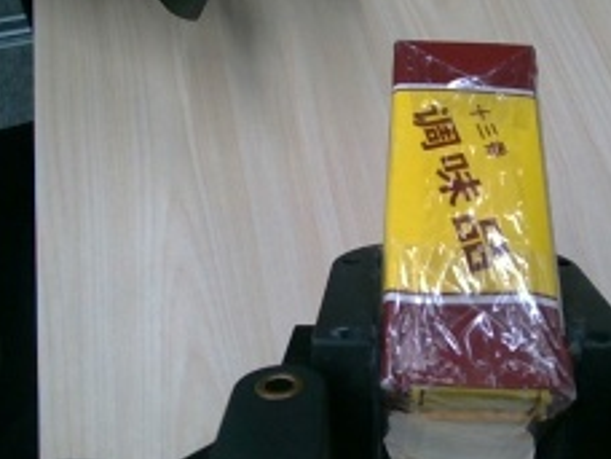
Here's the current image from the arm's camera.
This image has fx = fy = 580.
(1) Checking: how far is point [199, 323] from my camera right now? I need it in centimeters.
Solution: roughly 27.9 centimeters
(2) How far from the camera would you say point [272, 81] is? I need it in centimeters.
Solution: roughly 33.8 centimeters
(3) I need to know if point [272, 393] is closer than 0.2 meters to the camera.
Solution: yes
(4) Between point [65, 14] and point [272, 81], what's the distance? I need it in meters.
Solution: roughly 0.139 meters
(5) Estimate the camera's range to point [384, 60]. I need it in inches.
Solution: roughly 13.2 inches
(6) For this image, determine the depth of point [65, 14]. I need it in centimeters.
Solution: roughly 37.9 centimeters
